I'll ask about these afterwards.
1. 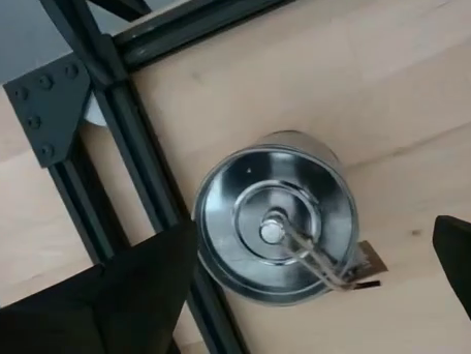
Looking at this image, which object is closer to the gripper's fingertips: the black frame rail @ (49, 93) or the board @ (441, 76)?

The board

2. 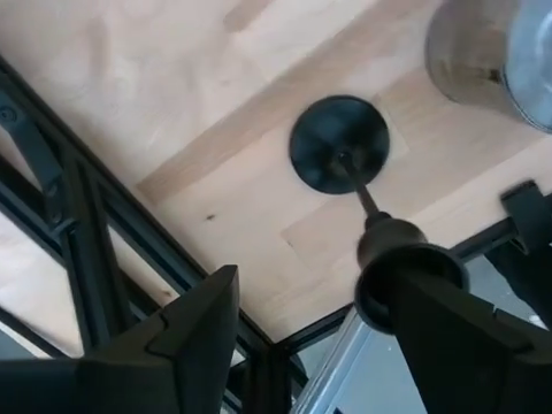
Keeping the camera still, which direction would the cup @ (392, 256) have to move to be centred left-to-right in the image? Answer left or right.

Left

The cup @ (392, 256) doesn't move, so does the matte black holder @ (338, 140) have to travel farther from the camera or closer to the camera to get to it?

Closer

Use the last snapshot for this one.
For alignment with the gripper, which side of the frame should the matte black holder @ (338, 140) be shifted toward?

Left

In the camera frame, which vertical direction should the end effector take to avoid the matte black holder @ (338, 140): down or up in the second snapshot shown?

Down

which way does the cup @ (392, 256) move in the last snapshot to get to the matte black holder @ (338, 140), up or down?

Up

